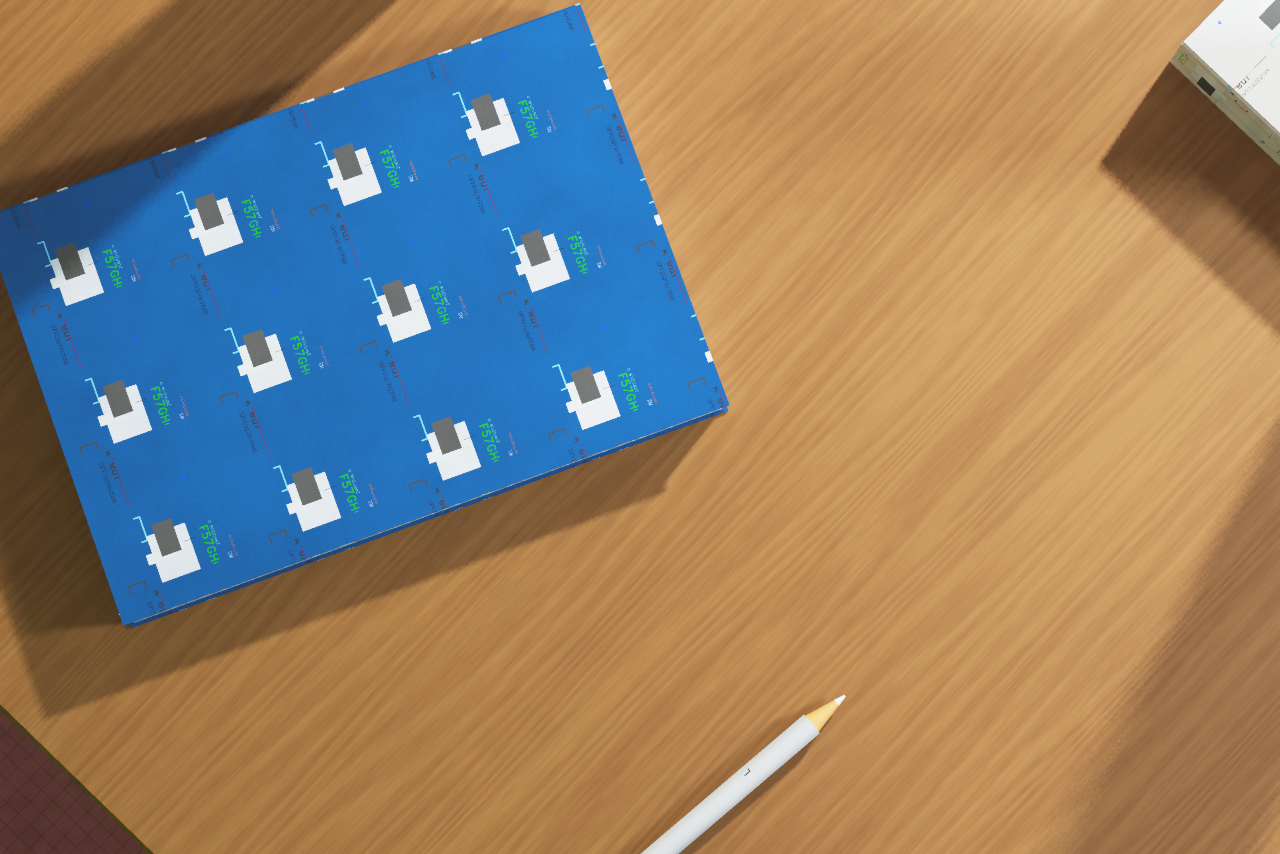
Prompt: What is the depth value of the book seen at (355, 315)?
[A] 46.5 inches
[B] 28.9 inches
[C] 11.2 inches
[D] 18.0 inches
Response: [A]

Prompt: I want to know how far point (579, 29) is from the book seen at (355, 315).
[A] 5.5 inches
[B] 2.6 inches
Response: [A]

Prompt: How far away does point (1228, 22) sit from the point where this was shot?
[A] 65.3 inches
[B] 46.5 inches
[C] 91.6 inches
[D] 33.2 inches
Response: [B]

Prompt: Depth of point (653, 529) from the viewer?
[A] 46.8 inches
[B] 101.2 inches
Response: [A]

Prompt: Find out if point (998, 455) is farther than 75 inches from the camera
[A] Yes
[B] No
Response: [B]

